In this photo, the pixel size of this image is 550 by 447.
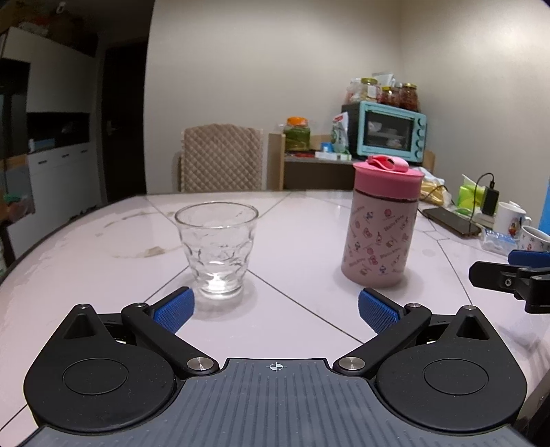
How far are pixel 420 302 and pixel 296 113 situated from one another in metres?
1.339

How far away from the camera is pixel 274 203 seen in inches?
23.85

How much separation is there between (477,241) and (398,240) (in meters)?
0.336

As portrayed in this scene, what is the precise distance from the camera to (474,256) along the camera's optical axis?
367mm

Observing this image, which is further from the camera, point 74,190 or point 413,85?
point 74,190

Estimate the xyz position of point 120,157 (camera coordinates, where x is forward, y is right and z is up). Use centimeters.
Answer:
(252.3, -181.1, 81.1)

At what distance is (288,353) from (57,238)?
46.8 cm

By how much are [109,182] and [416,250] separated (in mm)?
3210

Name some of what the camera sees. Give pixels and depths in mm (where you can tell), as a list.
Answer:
- clear dimpled glass [216, 249]
- bottle [380, 237]: 271 mm

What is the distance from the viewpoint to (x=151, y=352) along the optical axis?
6.1cm

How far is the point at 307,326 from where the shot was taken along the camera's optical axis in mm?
231

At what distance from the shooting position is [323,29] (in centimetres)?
120.9

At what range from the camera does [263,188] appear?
1.446 m

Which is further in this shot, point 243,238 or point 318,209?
point 318,209

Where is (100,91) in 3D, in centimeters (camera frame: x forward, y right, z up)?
(218.2, -206.5, 158.2)

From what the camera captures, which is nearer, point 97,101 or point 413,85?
point 413,85

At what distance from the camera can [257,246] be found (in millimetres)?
389

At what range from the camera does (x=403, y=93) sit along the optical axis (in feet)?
3.879
